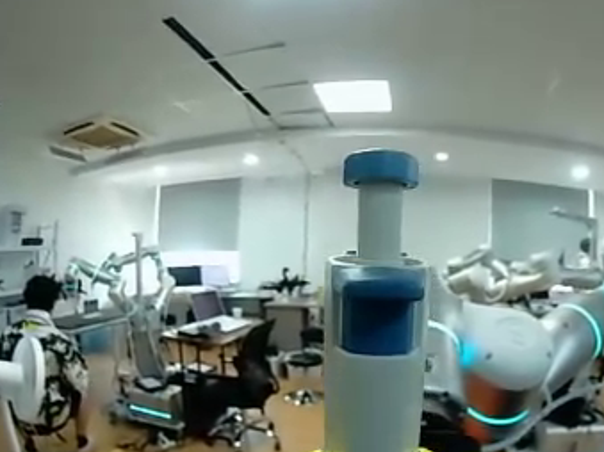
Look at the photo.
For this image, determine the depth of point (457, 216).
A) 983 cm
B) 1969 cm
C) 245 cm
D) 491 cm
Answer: D
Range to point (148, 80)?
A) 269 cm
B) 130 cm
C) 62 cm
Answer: A
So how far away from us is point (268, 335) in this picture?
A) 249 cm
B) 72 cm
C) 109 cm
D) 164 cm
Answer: A
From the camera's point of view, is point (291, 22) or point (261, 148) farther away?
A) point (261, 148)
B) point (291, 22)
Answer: A
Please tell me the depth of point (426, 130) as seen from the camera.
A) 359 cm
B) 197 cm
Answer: A
